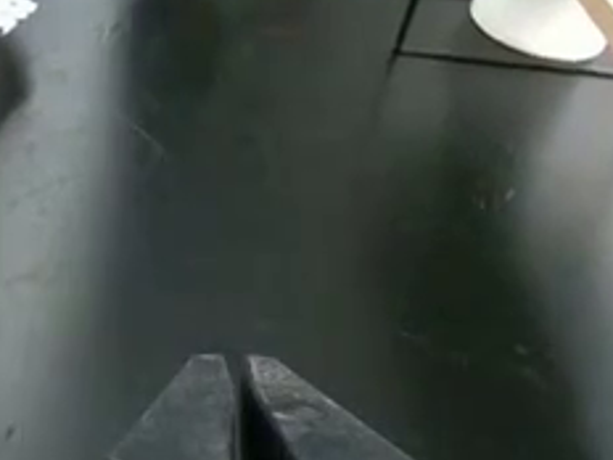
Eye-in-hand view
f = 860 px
closer one? the point at [426, 120] / the point at [421, 265]
Reply in plain English. Closer: the point at [421, 265]
closer one? the point at [566, 384] / the point at [352, 51]
Reply in plain English. Closer: the point at [566, 384]
closer one? the point at [344, 448] / the point at [157, 255]
Reply in plain English. Closer: the point at [344, 448]
